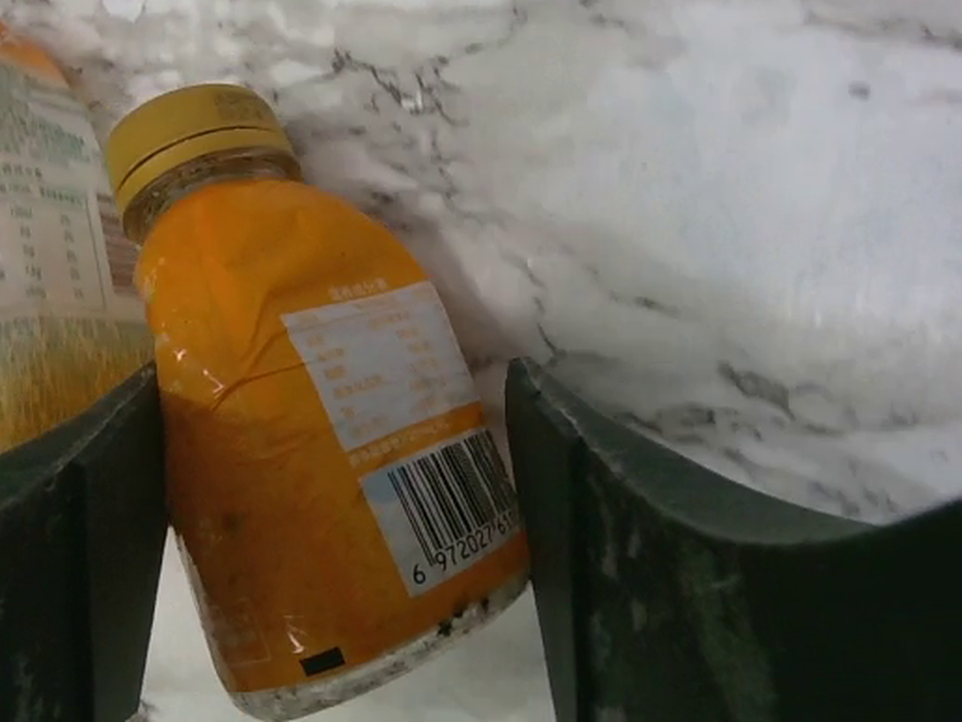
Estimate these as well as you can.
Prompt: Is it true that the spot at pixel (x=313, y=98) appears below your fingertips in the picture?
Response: no

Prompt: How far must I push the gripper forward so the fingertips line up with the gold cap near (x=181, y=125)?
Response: about 38 mm

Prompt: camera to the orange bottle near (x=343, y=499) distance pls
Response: about 113 mm

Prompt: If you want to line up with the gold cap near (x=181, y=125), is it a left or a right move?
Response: left

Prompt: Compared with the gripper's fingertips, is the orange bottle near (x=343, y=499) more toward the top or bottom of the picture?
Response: bottom

